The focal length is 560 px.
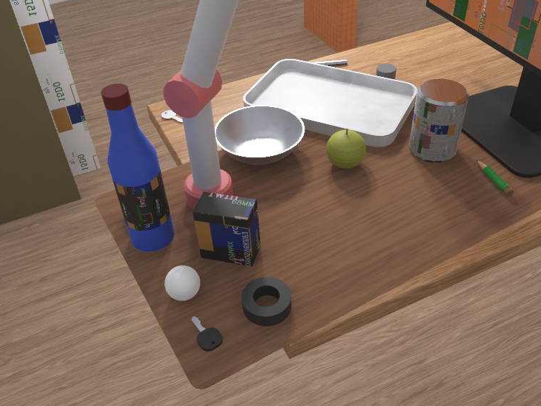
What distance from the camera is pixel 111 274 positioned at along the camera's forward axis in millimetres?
1913

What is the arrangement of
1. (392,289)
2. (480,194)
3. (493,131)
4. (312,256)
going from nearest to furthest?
(392,289) → (312,256) → (480,194) → (493,131)

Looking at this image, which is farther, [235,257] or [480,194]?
[480,194]

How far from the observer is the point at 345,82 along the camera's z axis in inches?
41.57

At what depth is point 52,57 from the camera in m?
1.99

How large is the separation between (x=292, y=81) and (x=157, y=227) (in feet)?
1.53

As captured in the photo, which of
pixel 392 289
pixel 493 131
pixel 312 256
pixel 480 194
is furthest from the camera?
pixel 493 131

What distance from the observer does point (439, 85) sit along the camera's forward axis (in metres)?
0.83

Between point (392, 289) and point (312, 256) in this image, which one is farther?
point (312, 256)

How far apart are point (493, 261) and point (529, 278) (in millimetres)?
1229

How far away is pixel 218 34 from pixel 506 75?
2.203 feet

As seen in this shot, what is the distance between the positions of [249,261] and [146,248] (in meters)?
0.14

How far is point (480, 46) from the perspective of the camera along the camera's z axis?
1146mm

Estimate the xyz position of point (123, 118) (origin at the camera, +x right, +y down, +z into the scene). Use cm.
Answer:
(-16.6, -9.6, 63.1)

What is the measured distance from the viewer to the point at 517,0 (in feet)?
2.74

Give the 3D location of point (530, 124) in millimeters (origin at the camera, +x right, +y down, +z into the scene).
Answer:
(420, -127, 900)

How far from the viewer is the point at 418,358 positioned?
162.0 centimetres

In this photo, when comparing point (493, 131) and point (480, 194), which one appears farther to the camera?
point (493, 131)

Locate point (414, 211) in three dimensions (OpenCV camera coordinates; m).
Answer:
(0.204, 0.012, 0.790)

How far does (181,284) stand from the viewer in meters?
0.66

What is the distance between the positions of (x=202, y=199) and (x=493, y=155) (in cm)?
46.9

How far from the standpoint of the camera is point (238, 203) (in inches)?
27.25

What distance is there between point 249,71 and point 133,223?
2.31 m
